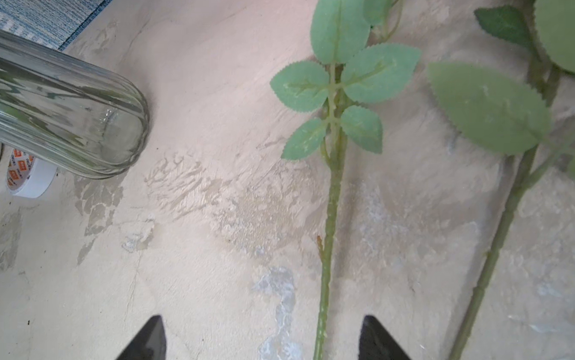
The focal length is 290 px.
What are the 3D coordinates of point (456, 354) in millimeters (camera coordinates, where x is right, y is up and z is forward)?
(82, -79, 147)

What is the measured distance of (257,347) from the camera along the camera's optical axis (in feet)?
0.633

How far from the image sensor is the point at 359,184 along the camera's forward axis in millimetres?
187

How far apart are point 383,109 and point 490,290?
0.109m

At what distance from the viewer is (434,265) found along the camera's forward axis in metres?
0.160

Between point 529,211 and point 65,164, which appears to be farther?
point 65,164

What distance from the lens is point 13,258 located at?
0.369 metres

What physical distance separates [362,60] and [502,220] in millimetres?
106

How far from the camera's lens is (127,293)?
0.848ft

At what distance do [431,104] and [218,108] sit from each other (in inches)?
6.74

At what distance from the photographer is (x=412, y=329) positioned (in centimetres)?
15.8

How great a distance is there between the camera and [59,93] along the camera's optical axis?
0.237m

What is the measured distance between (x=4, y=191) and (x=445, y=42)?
2.003 ft

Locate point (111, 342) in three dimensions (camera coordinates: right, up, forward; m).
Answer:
(-0.159, -0.136, 0.254)

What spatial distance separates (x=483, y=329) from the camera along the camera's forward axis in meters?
0.145

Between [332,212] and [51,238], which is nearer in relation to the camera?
[332,212]

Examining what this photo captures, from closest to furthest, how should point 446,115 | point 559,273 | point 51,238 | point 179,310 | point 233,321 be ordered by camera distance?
1. point 559,273
2. point 446,115
3. point 233,321
4. point 179,310
5. point 51,238

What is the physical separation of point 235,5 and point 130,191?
0.204m

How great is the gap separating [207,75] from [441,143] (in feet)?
0.693

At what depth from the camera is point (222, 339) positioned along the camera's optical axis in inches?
8.10

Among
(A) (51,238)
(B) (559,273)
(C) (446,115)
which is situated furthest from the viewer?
(A) (51,238)

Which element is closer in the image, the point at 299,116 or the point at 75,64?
the point at 299,116

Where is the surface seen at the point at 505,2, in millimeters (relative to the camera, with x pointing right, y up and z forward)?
(127, 97, 173)
